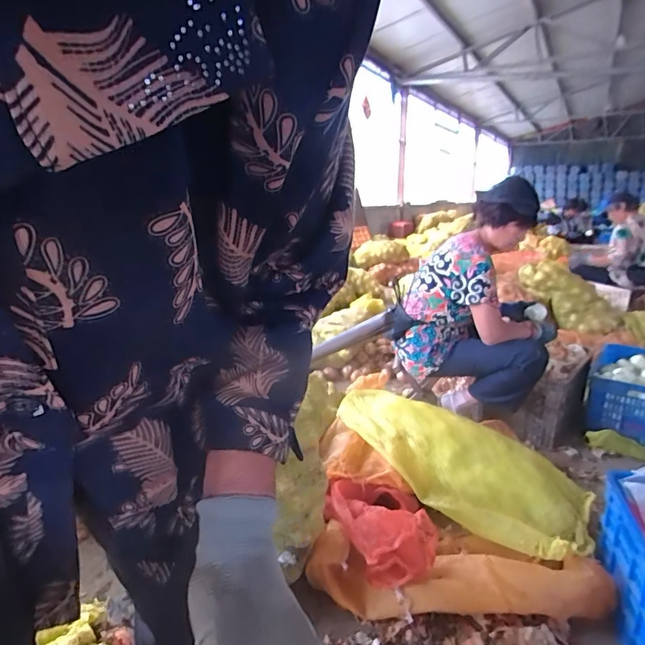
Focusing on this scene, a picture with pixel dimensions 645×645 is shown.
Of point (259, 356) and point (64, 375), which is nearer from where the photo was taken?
point (64, 375)

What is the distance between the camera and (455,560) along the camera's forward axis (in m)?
1.04

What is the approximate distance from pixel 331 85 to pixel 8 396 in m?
0.18

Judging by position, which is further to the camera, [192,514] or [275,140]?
[192,514]

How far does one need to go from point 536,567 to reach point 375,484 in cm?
47.9

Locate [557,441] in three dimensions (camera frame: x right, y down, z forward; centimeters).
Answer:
(90.1, 45.4, 166.8)

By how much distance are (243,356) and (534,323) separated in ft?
5.09

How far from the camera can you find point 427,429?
4.605 feet

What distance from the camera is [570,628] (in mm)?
1002

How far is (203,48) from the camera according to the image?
136 mm

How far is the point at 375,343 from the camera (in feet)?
8.28

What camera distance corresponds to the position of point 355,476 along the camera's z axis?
128.6 cm

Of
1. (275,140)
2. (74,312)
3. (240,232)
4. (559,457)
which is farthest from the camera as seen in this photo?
(559,457)

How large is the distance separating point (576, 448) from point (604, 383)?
278 millimetres

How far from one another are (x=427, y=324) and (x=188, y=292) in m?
1.49

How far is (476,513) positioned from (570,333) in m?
1.77

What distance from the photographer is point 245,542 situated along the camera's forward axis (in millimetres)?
267

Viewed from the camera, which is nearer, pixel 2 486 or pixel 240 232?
pixel 240 232

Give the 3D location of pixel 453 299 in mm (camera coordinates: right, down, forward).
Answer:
(470, -82, 1562)

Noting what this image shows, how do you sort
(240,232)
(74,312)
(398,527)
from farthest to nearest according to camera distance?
(398,527) → (240,232) → (74,312)

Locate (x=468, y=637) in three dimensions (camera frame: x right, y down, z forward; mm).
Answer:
(318, 687, 949)

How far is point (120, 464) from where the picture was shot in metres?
0.33

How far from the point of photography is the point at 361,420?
1451mm
